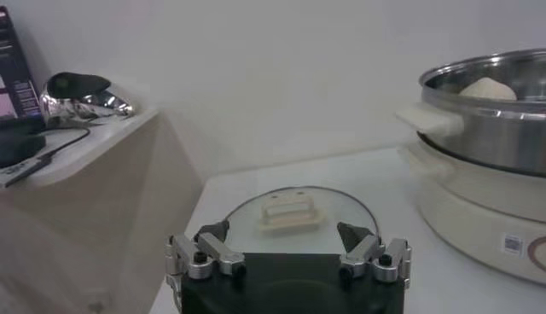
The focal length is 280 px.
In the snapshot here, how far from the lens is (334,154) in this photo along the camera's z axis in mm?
711

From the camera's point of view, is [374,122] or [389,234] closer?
[389,234]

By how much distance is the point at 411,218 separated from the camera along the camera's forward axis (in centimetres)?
46.1

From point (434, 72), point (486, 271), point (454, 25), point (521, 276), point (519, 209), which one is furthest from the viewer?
point (454, 25)

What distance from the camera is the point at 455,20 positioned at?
22.82 inches

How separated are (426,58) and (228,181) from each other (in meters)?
0.534

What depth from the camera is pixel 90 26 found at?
1.987 feet

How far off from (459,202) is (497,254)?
0.070 metres

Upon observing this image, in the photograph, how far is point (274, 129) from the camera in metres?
0.690

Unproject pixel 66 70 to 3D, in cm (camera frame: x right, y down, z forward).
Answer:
(-48.0, -20.2, 64.3)

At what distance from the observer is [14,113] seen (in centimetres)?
63.9

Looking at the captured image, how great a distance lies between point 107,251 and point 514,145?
38.73 inches

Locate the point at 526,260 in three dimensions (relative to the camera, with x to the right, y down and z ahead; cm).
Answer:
(28.3, 11.5, 31.1)

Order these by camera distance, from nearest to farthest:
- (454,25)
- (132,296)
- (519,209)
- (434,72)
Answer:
(519,209), (434,72), (454,25), (132,296)

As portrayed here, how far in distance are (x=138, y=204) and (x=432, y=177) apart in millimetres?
726

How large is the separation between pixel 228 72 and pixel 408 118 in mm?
423

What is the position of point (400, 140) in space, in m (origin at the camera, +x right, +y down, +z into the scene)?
(0.314, -0.044, 0.695)

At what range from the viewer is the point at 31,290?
917mm

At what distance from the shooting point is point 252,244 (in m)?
0.472

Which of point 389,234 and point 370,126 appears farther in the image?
point 370,126

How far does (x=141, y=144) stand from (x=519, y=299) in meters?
0.757

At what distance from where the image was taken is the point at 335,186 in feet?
1.925

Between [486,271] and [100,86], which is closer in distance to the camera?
[486,271]
